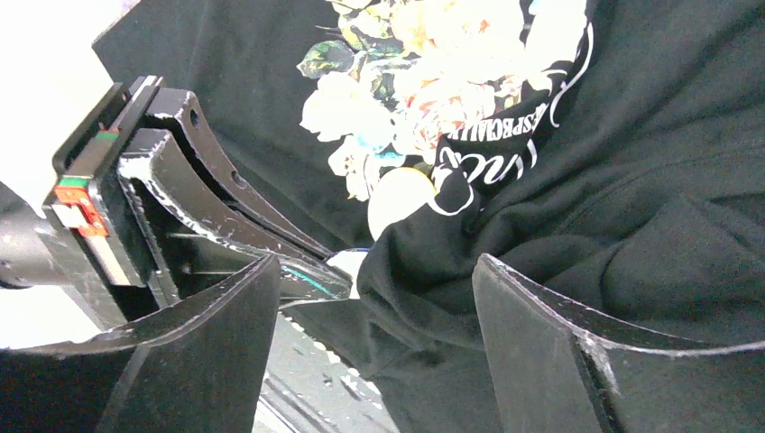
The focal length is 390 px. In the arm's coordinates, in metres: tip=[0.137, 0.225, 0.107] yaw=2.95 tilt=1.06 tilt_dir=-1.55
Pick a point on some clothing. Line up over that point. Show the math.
Clothing: pixel (617, 207)
Going straight down, the gripper lands at: (401, 263)
Gap right in the picture: about 0.102 m
Gap up in the picture: about 0.031 m
Picture right, in the arm's axes = (cos(yaw), sin(yaw)) = (cos(2.95), sin(2.95)) = (-0.982, 0.190)
Picture up, in the arm's axes = (-sin(yaw), cos(yaw)) = (-0.190, -0.982)
Move = gap right * picture right + gap up * picture up = 0.102 * (-0.982, 0.190) + 0.031 * (-0.190, -0.982) = (-0.106, -0.011) m
Target = tip + move = (0.137, 0.225) + (-0.106, -0.011) = (0.031, 0.214) m
Distance to move = sqrt((-0.106)^2 + (-0.011)^2) = 0.107 m
Lined up to begin with (within 0.02 m)? 0.107 >= 0.02, so no
